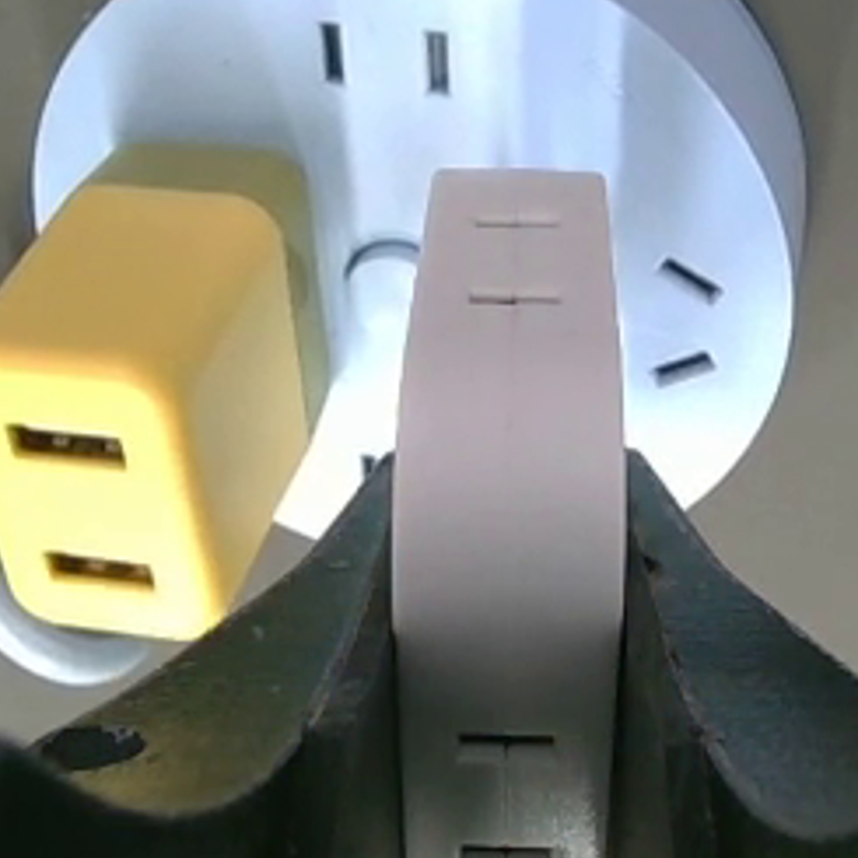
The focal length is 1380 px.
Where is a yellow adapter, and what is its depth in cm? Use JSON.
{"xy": [138, 379], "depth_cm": 13.8}
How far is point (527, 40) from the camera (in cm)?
15.4
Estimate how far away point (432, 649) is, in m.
0.09
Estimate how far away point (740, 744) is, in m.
0.07
